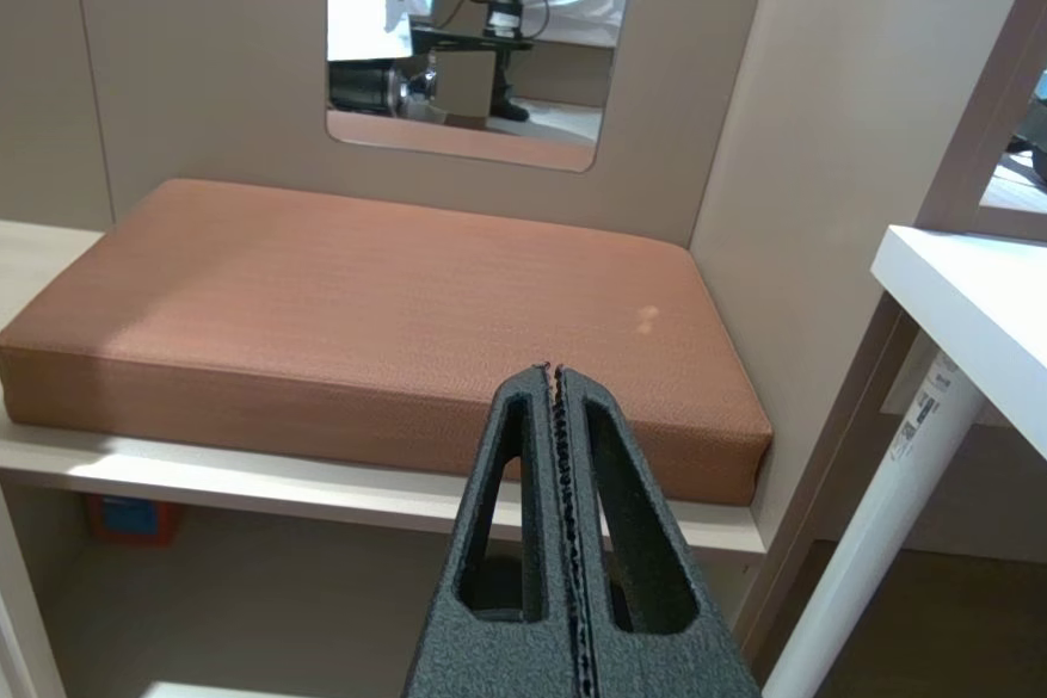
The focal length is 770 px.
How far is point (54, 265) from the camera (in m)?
0.91
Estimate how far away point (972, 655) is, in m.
1.12
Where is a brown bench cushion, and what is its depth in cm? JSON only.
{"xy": [377, 300], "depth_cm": 73.9}
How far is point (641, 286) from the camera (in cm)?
84.1
